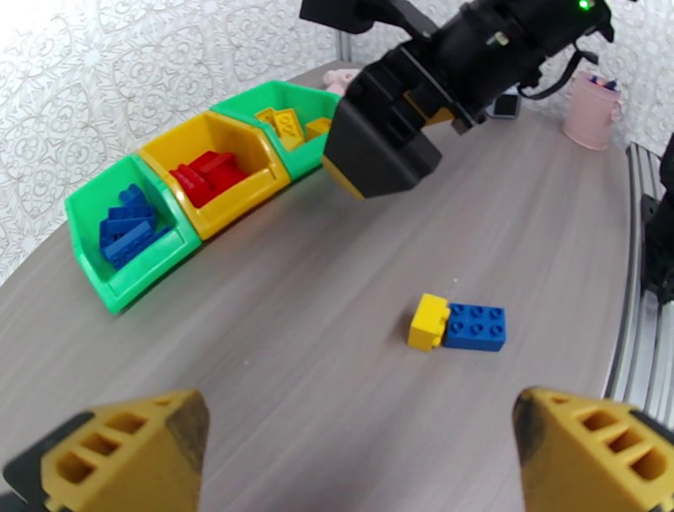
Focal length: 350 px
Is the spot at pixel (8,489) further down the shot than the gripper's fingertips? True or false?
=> True
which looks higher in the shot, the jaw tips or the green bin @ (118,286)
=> The green bin @ (118,286)
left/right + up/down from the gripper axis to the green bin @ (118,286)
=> 0.225m to the left, then 0.077m down
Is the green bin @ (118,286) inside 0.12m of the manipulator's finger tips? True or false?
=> False
